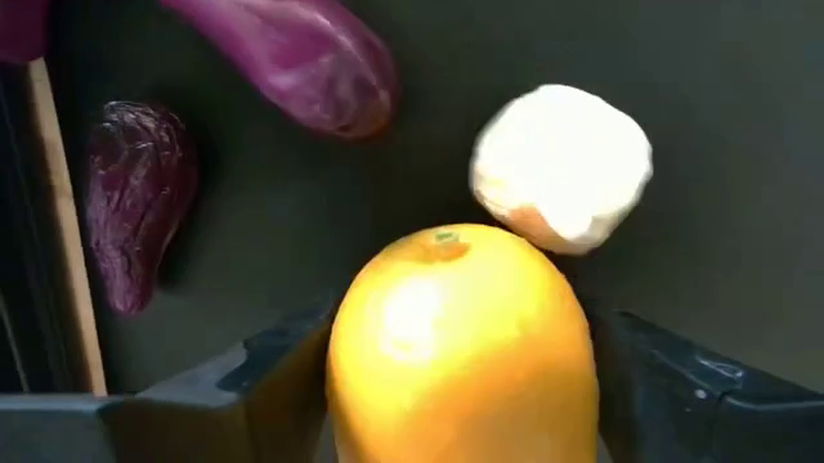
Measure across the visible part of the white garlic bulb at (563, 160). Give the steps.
Real size ≈ 3.0 cm
Opposite edges: (514, 229), (605, 103)
Apparent size = √((605 - 514)² + (229 - 103)²) = 155 px
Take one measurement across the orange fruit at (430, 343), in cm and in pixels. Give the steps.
Real size ≈ 5.1 cm
Opposite edges: (330, 343), (590, 343)
Apparent size = 590 - 330 = 260 px
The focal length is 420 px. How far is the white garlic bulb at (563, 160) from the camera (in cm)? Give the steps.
Distance from the camera = focal length · real size / apparent size = 420 · 3.0 / 155 = 8.1 cm
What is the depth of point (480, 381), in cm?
7.0
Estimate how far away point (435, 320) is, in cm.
7.3
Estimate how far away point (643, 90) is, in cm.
10.0
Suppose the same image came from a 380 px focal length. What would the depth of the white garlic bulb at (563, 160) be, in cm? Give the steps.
Distance from the camera = focal length · real size / apparent size = 380 · 3.0 / 155 = 7.4 cm
